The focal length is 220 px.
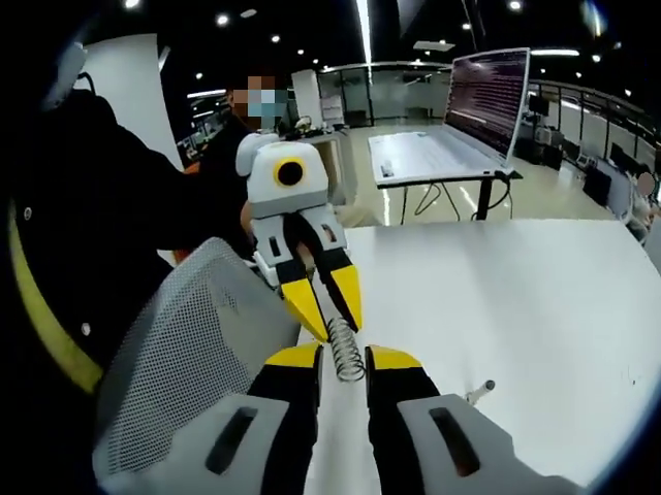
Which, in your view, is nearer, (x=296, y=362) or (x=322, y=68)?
(x=296, y=362)

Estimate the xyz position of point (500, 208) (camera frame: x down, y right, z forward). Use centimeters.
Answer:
(-43.3, 163.5, 174.6)

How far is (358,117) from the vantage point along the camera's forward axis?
4993mm

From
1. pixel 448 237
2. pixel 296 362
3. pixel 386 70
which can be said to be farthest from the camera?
pixel 386 70

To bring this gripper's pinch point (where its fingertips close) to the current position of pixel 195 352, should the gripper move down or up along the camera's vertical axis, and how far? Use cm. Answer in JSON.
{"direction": "down", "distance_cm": 4.8}

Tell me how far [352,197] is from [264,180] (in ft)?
7.336

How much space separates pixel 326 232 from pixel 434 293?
0.207 m

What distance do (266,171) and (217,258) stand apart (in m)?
0.128

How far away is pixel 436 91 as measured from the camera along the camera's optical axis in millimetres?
3934

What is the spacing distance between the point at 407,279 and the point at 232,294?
0.262 metres

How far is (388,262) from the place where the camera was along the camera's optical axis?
382mm

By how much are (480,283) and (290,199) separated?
31.4 centimetres

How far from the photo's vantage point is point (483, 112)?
31.0 centimetres

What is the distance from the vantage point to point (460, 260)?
352 millimetres

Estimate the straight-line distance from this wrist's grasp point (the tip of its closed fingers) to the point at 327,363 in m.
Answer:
0.154

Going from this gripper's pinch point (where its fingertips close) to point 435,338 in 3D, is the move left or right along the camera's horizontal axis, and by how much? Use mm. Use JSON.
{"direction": "right", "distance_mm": 123}

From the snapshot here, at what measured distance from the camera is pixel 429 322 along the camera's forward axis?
0.273m

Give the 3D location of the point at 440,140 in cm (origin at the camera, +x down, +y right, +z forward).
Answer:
(-27.8, 25.4, 45.5)

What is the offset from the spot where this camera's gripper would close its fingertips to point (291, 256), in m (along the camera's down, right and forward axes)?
(-0.058, -0.042, 0.047)

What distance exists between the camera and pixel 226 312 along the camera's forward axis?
0.755 feet

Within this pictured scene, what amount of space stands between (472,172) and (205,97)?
184.56 inches

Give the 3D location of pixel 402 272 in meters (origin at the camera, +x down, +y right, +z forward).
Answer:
(0.036, 0.107, 0.358)

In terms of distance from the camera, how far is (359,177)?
279.8cm

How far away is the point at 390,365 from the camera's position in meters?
0.084

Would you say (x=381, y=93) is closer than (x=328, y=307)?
No

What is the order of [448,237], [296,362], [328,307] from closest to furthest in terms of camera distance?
[296,362]
[328,307]
[448,237]

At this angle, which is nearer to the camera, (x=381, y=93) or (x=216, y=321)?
(x=216, y=321)
